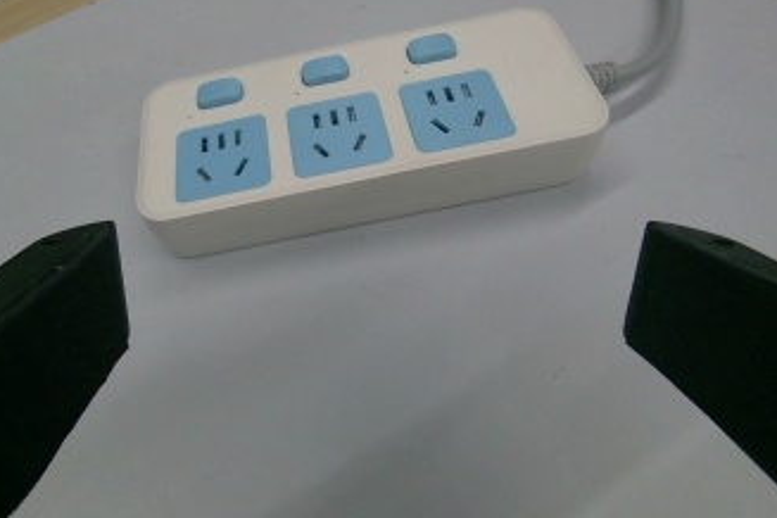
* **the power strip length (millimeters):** 164
